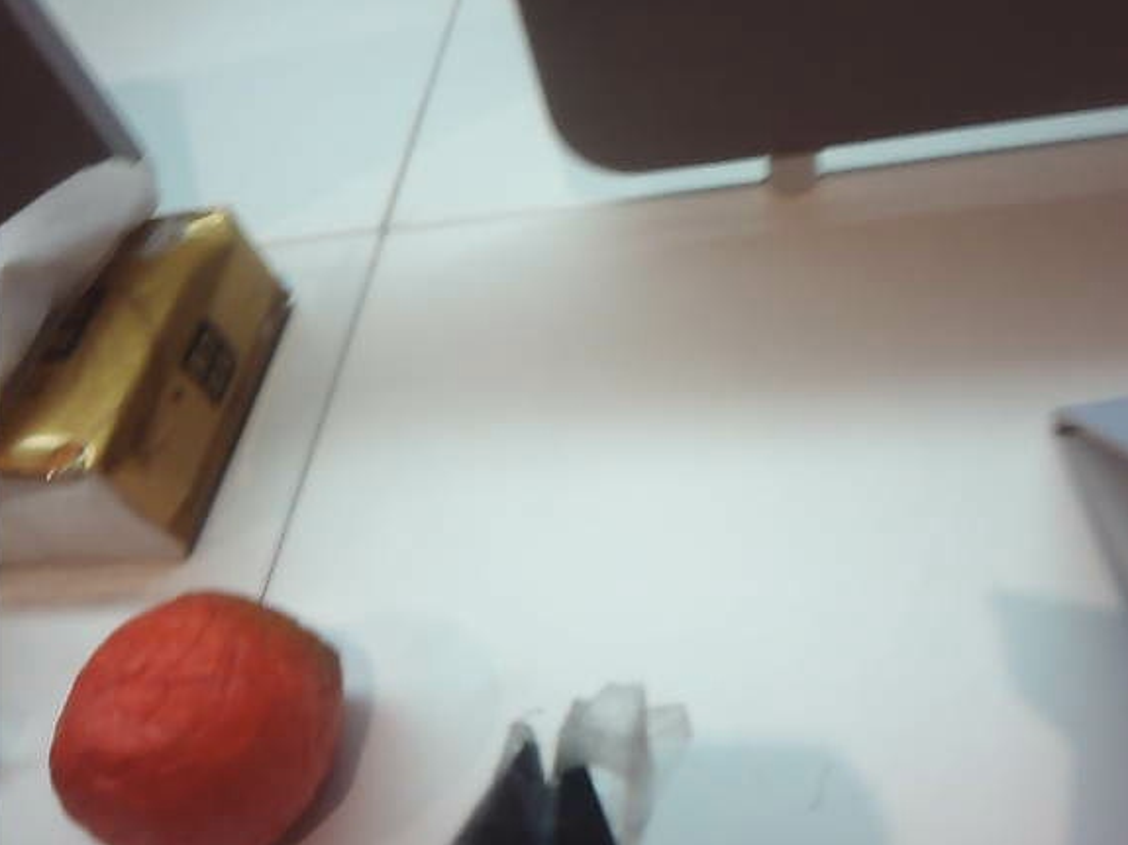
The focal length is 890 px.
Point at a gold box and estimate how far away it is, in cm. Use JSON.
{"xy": [146, 377], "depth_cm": 32.3}
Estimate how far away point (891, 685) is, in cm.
26.1
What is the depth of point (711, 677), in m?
0.27
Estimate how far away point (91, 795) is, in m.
0.22
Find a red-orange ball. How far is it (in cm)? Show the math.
Position in the image: (193, 726)
Edge pixels: (83, 669), (318, 797)
Apparent size = √((318 - 83)² + (797 - 669)²) = 268 px
True size ≈ 7.1 cm
Depth = focal length · true size / apparent size = 890 · 7.1 / 268 = 23.6 cm
